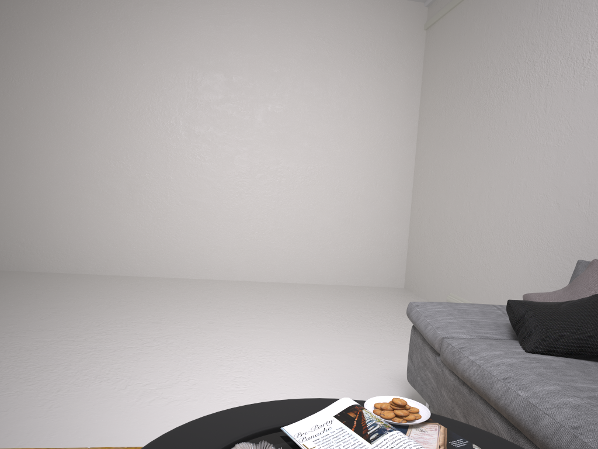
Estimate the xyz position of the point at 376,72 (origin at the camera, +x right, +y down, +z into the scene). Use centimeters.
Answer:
(63, -169, 573)

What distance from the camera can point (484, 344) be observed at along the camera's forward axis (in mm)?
2030

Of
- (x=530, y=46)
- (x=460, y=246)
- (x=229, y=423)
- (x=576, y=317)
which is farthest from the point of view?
(x=460, y=246)

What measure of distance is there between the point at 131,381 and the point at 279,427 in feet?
5.38

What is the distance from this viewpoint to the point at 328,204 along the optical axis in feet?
18.8

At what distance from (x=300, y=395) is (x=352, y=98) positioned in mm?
3885

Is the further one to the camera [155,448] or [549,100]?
[549,100]

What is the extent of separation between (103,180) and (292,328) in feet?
9.21

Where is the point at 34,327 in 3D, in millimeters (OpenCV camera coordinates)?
(-1856, 666, 3363)

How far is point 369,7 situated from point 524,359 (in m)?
4.78

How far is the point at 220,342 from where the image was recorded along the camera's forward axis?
3335 mm

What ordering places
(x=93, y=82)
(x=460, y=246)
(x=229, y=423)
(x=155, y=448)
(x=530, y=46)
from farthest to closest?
1. (x=93, y=82)
2. (x=460, y=246)
3. (x=530, y=46)
4. (x=229, y=423)
5. (x=155, y=448)

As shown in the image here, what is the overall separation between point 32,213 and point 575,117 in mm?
4945

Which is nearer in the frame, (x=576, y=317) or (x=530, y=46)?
(x=576, y=317)

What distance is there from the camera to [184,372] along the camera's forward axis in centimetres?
277

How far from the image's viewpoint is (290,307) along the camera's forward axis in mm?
4522

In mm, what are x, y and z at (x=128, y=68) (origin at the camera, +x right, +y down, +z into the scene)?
(-1957, -1602, 5285)

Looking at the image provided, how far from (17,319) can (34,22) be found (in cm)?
317

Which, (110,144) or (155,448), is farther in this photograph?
(110,144)

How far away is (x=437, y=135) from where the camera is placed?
5.28 meters

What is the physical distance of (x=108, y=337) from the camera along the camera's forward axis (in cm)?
327

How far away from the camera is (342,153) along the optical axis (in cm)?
573

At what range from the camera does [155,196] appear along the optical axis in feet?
17.8
